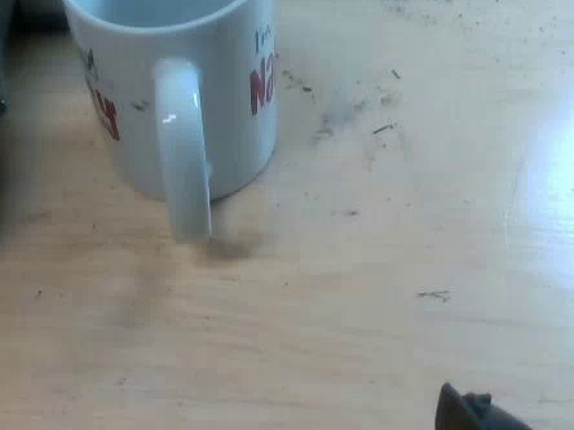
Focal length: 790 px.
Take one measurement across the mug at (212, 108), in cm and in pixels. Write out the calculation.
Physical span ~ 7.8 cm
Endpoints: (95, 108), (276, 108)
Span in the image = 276 - 95 = 181 px
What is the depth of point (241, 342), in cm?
31.6
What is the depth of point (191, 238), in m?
0.315
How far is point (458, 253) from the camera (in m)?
0.328
